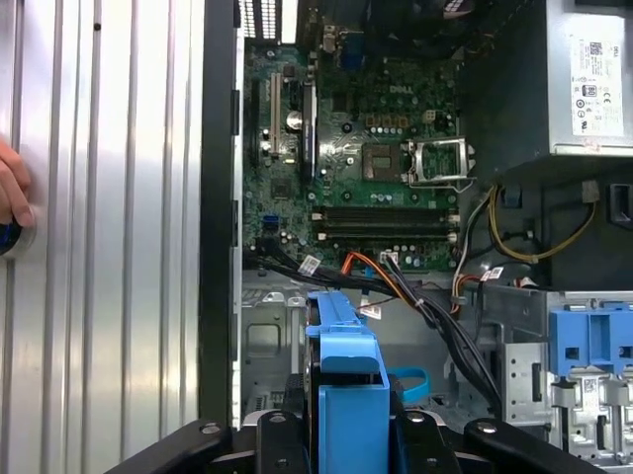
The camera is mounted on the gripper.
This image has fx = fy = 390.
Q1. Looking at this photo, what's the depth of the surface at (611, 169)? No need to be exact. Tell me briefly.
A1. Roughly 34 centimeters.

Q2. Let me check the distance from the surface at (611, 169) to the surface at (331, 33). No need to be exact. Tell me briefly.
A2. 29 centimeters or so.

Q3. ok so the surface at (476, 76) and the surface at (590, 440), which one is further away from the camera in this shot
Answer in a sentence.
A3. The surface at (476, 76) is deeper.

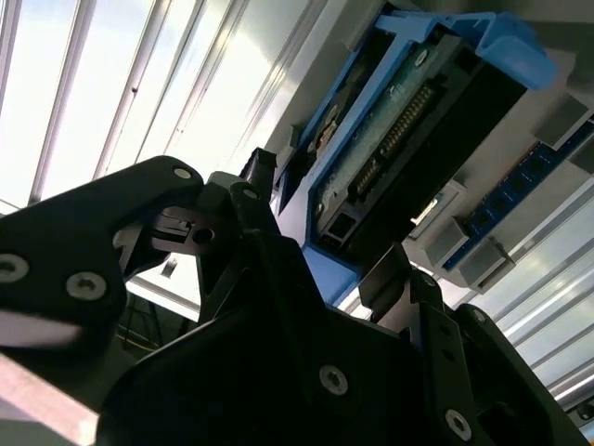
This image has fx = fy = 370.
Q4. Looking at this photo, what's the depth of the surface at (83, 144)? No need to be exact. Tell me briefly.
A4. Roughly 27 centimeters.

Q5. Let me check the distance from the surface at (516, 398) to the surface at (458, 102). No need to be exact. Tell me briefly.
A5. 8 centimeters or so.

Q6. ok so the surface at (425, 105) and the surface at (519, 129), which one is further away from the camera in this shot
Answer in a sentence.
A6. The surface at (519, 129) is deeper.

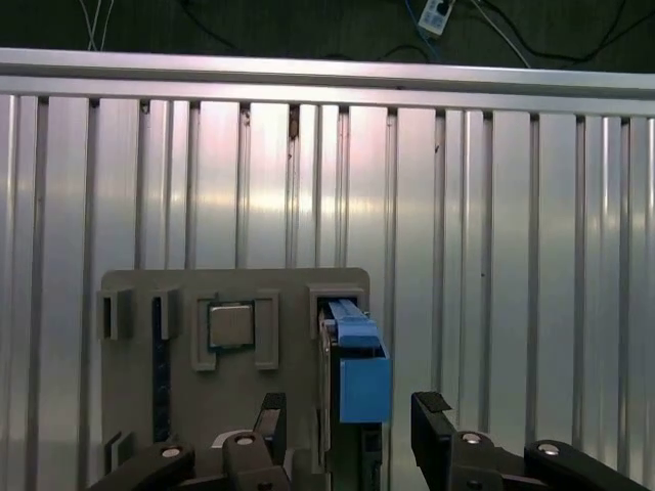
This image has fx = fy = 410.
Q7. Looking at this photo, what's the depth of the surface at (519, 396)? No need to be exact. Tell me briefly.
A7. Roughly 33 centimeters.

Q8. Let me check the distance from the surface at (519, 396) to the surface at (124, 423). No need to be exact. Tell me briefly.
A8. 32 centimeters or so.

Q9. ok so the surface at (317, 322) and the surface at (431, 45), which one is further away from the camera in this shot
Answer in a sentence.
A9. The surface at (431, 45) is deeper.

